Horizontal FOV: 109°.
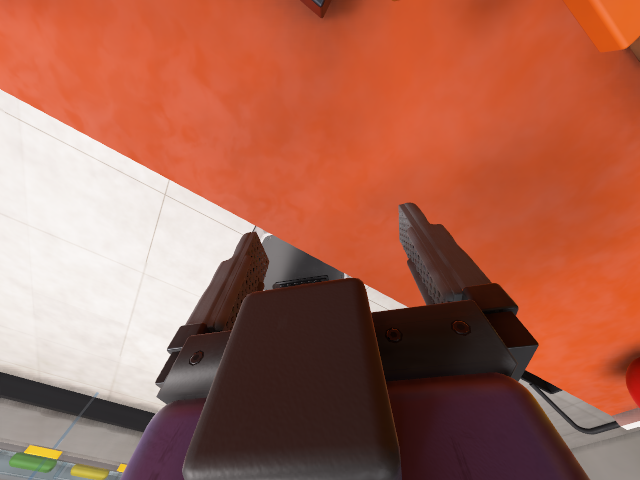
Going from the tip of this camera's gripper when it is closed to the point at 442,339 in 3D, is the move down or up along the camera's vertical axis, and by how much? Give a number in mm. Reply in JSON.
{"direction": "down", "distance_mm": 29}

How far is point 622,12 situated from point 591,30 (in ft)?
0.035

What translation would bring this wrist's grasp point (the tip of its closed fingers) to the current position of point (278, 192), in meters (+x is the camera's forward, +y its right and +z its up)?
(0.112, -0.055, 0.053)

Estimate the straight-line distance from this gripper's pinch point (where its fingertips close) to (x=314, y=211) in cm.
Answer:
12.8

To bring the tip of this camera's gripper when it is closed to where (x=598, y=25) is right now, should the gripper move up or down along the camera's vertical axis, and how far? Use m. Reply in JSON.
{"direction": "up", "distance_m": 0.103}

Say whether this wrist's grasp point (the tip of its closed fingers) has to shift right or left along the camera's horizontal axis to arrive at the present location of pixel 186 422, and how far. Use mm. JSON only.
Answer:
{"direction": "left", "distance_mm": 39}

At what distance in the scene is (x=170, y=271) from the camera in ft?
4.525

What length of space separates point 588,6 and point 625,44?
0.028 metres

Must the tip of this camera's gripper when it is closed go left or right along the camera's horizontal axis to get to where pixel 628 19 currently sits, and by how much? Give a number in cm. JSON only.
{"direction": "right", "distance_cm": 14.1}

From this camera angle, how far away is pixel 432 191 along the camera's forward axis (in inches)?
10.33

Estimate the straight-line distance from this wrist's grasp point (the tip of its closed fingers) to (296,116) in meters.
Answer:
0.141

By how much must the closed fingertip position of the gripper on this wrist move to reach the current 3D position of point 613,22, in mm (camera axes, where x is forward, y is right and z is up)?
(-49, 135, 101)

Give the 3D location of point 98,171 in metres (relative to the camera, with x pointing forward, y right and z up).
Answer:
(1.067, -1.036, 0.320)

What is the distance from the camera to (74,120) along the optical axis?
0.236 metres

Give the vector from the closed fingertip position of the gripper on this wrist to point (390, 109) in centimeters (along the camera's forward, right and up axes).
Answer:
(6.3, 6.2, 12.3)

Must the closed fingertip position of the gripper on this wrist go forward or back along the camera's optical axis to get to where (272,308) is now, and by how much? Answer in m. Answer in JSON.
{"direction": "back", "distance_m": 0.105}

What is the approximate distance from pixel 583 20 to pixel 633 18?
0.018 m

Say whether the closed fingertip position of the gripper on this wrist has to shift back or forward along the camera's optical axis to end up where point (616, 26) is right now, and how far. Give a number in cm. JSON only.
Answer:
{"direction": "back", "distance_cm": 4.8}

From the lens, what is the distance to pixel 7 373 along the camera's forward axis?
6.948ft

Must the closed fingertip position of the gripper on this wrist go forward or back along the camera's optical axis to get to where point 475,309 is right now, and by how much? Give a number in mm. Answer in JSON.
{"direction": "back", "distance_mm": 93}
